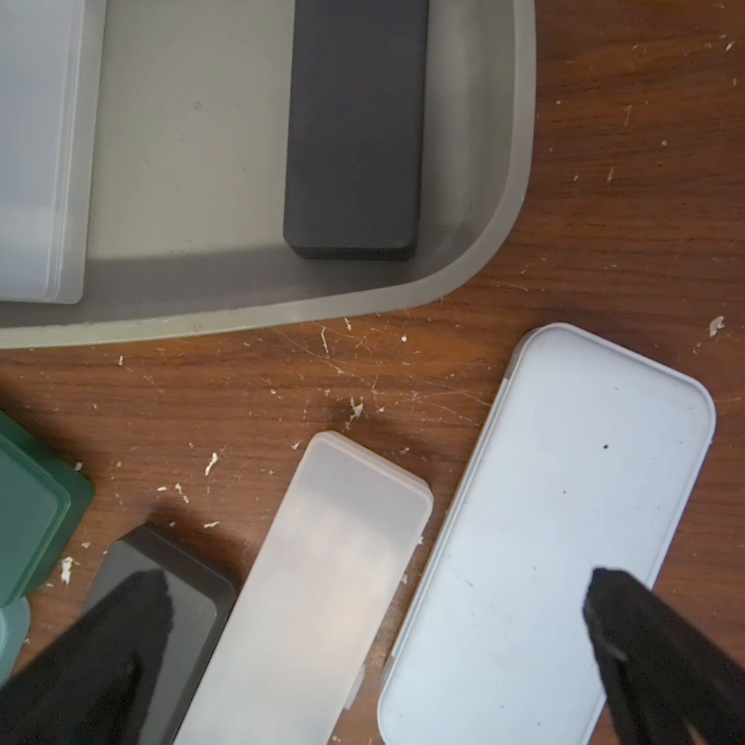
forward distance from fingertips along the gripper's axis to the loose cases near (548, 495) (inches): 3.8
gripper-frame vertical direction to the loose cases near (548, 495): down
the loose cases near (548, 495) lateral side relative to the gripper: right
